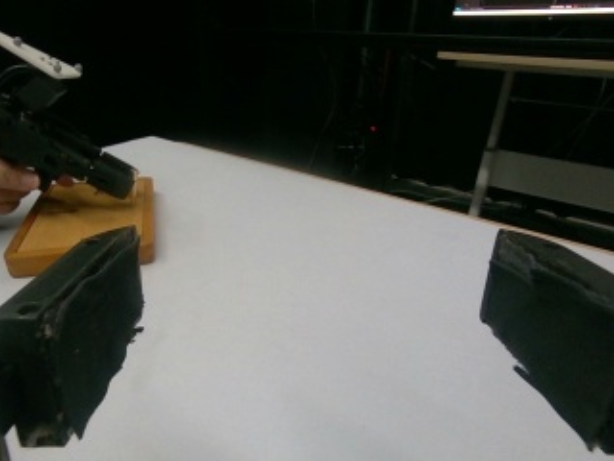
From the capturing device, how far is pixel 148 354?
0.263 m

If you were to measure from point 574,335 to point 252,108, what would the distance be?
1.592 metres

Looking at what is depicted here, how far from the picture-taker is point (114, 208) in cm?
41.2

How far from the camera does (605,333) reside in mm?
73

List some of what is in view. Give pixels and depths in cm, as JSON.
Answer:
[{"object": "board", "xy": [71, 229], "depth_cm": 36.7}]

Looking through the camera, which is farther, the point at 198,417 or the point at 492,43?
the point at 492,43

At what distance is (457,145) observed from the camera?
206.0cm

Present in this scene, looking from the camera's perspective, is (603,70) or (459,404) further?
(603,70)

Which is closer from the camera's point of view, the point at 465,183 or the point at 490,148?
the point at 490,148

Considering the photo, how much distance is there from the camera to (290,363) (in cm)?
26.7

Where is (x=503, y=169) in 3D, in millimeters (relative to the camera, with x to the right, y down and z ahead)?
(772, -239, 1717)

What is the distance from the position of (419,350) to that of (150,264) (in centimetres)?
23.1

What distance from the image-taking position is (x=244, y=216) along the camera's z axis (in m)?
0.460

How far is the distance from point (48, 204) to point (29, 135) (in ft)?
0.339

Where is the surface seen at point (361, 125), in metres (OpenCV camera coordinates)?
(0.283, -0.550, 2.229)

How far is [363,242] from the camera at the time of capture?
42.2cm

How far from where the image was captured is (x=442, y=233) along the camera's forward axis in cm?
45.0

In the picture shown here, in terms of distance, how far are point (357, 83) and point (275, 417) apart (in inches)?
85.00
